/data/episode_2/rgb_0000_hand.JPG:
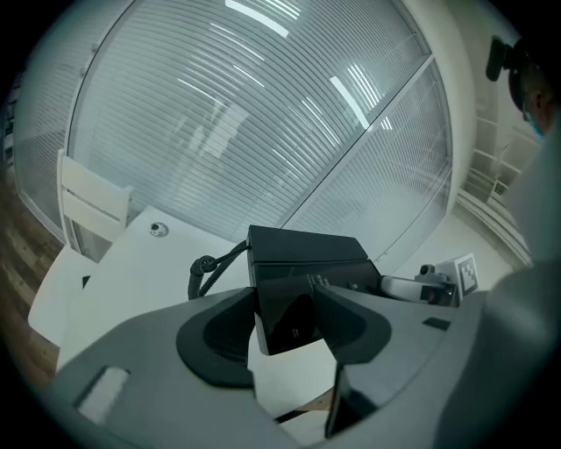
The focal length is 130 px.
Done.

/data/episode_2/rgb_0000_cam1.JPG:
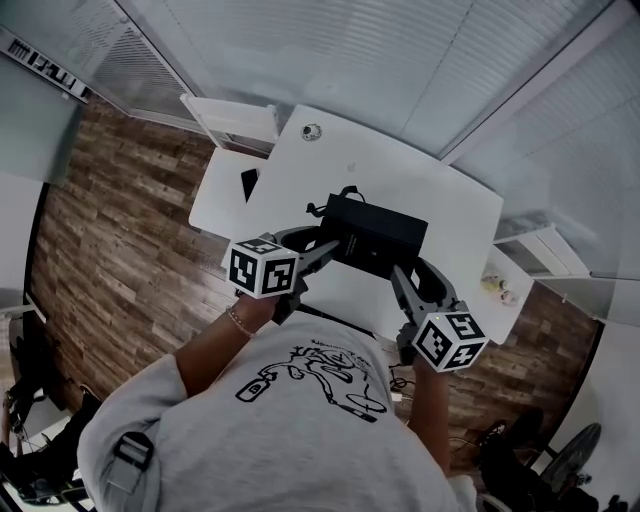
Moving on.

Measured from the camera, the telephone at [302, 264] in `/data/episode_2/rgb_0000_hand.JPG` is 11 cm away.
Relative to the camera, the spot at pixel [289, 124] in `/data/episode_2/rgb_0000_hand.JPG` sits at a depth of 39 cm.
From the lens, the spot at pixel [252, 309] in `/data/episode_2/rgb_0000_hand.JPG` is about 9 cm away.
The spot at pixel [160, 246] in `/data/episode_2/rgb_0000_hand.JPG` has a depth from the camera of 32 cm.
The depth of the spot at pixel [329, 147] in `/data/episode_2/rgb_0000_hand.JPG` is 46 cm.
